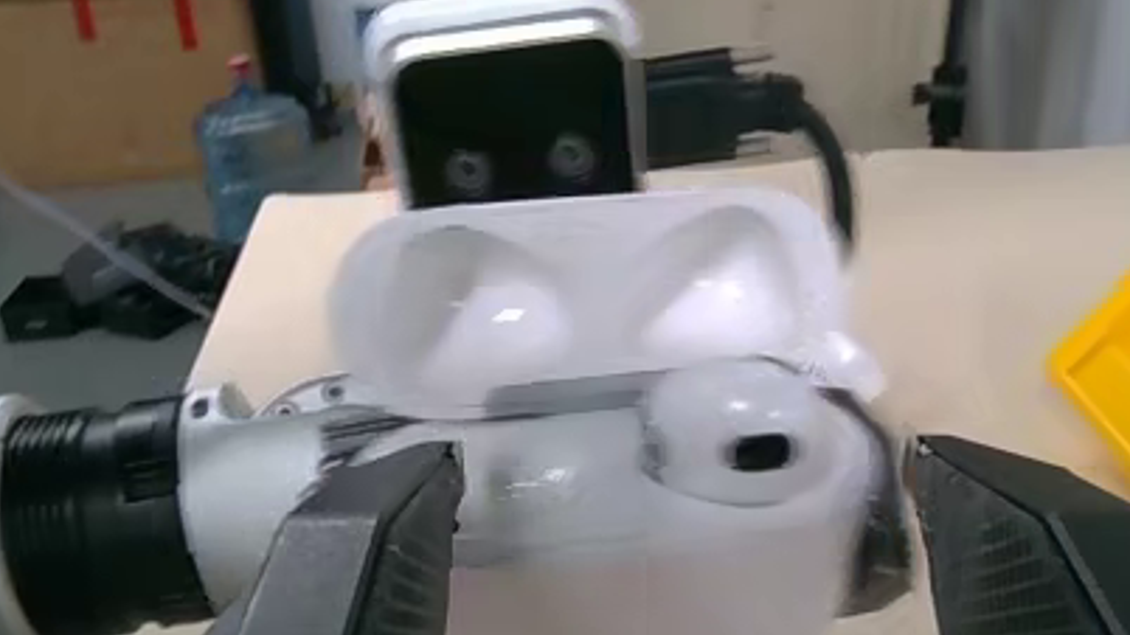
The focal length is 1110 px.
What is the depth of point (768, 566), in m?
0.132
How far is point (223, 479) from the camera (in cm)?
22.4
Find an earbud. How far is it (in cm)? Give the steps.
Position in the image: (737, 428)
Edges: (645, 432), (830, 432)
Apparent size = 830 - 645 = 185 px
Physical size ~ 2.3 cm
Depth = focal length * physical size / apparent size = 1110 * 2.3 / 185 = 13.8 cm
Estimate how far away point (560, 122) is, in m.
0.170
